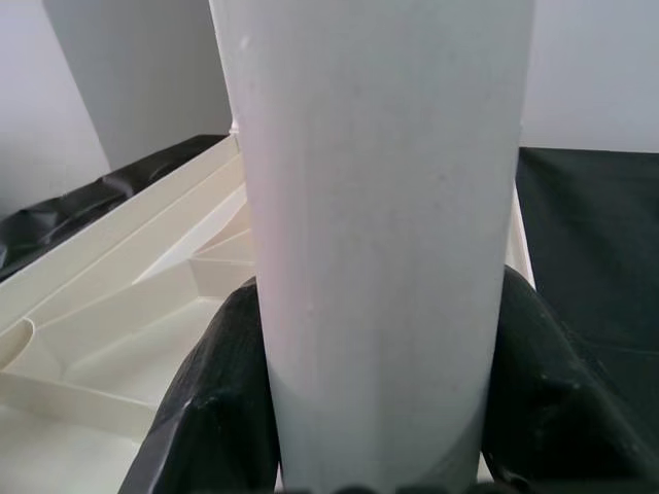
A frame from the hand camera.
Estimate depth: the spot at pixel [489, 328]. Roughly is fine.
Depth: 6 centimetres.
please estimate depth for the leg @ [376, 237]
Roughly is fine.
Approximately 5 centimetres.
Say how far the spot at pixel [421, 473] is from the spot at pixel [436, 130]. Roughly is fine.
Around 5 centimetres, point to point.
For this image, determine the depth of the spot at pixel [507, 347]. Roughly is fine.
Roughly 6 centimetres from the viewpoint.
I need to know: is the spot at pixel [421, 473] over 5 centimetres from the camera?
Yes.
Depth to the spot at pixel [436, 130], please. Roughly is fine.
Close to 5 centimetres.
